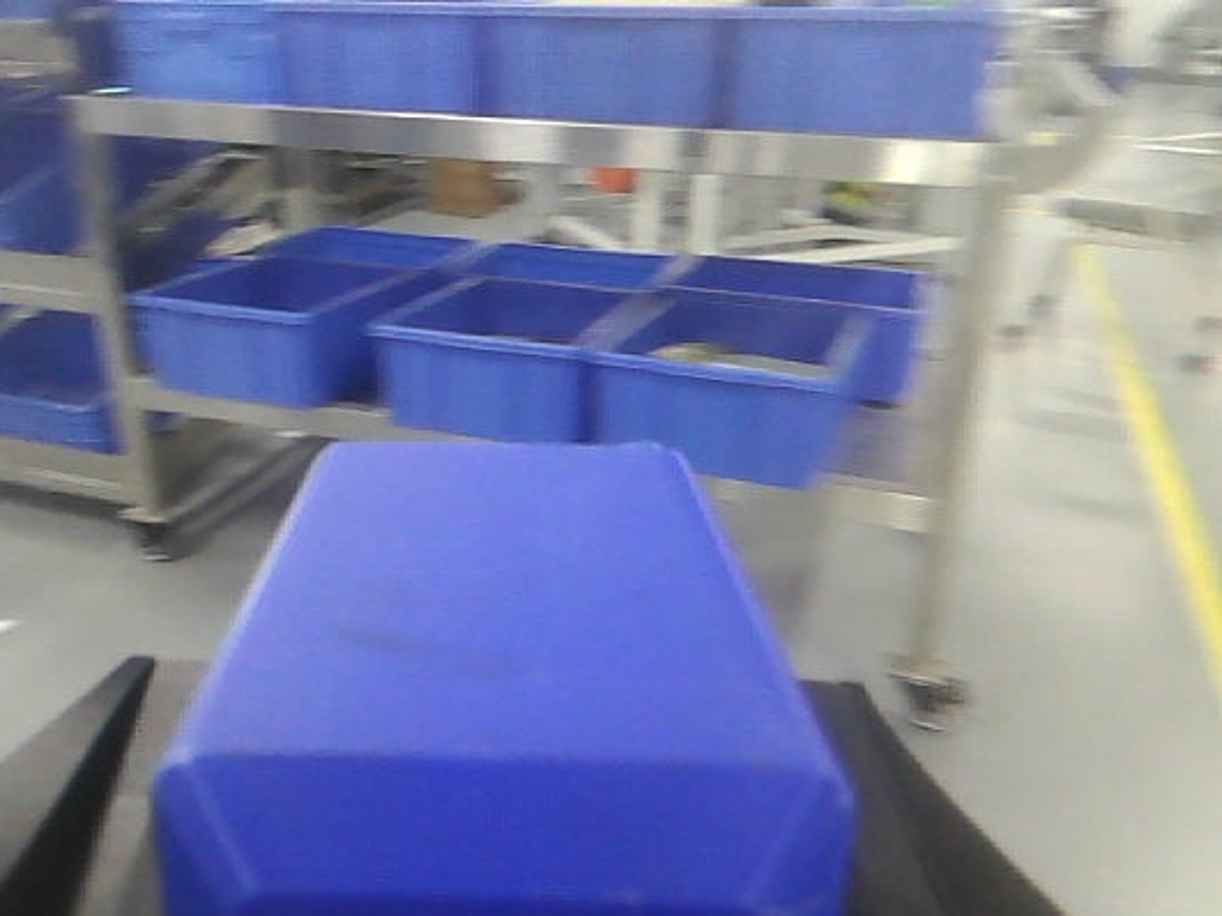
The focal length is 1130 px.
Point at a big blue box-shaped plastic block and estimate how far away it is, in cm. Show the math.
Location: (498, 806)
Edges: (157, 773), (843, 773)
Span in the image = 843 − 157 = 686 px
Real span ≈ 4.5 cm
Distance from the camera = focal length × real span ÷ span in the image = 1130 × 4.5 ÷ 686 = 7.4 cm
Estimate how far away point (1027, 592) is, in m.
2.153
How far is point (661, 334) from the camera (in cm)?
188.4
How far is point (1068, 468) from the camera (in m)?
2.684
